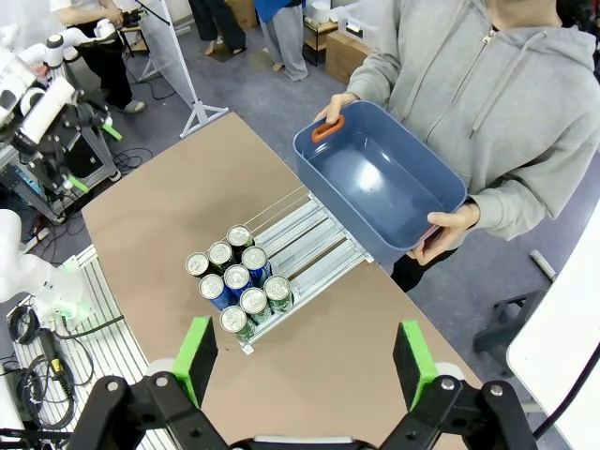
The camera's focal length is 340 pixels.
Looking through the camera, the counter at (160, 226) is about 0.875 m away.
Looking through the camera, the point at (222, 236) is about 0.854 m away.
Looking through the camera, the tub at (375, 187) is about 0.656 m away.
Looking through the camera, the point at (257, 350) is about 0.729 m away.
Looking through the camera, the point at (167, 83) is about 2.432 m away.
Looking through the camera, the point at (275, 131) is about 2.142 m away.
